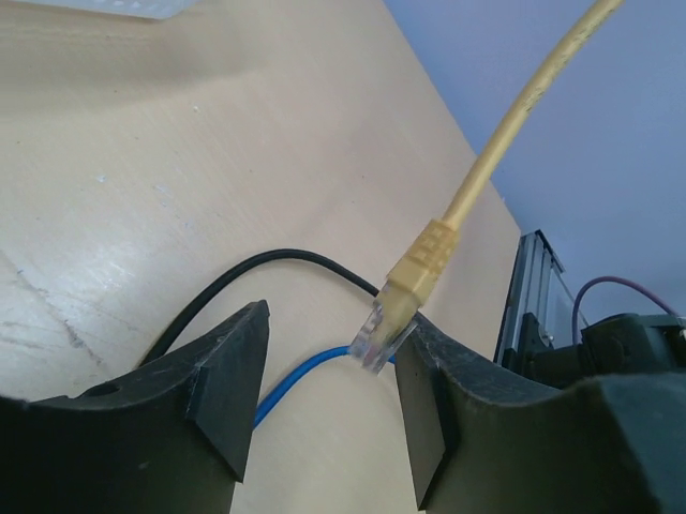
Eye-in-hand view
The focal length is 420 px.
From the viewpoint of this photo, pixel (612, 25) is 20.9 inches away.
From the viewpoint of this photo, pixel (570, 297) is 28.3 inches away.
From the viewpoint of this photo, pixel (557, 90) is 23.2 inches away.
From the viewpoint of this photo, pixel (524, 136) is 25.2 inches away.
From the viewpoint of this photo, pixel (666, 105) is 21.7 inches away.
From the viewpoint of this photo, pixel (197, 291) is 8.5 inches away.
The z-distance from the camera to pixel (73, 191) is 7.4 inches.
